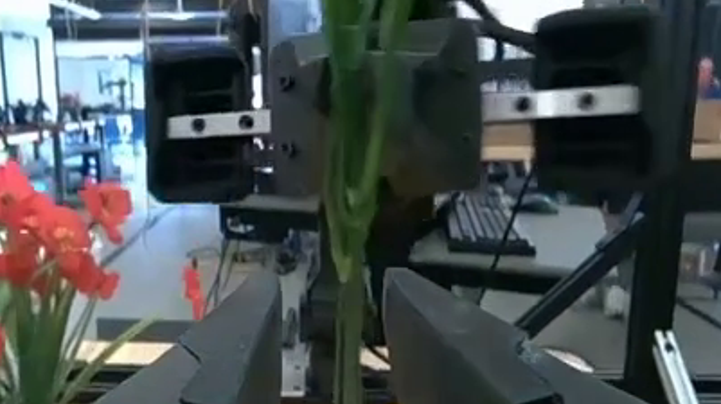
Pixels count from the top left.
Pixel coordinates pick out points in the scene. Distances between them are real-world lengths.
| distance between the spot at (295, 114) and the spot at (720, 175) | 308.2 centimeters |
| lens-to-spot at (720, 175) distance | 282.3 centimeters |
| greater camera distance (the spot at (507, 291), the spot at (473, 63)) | the spot at (507, 291) |
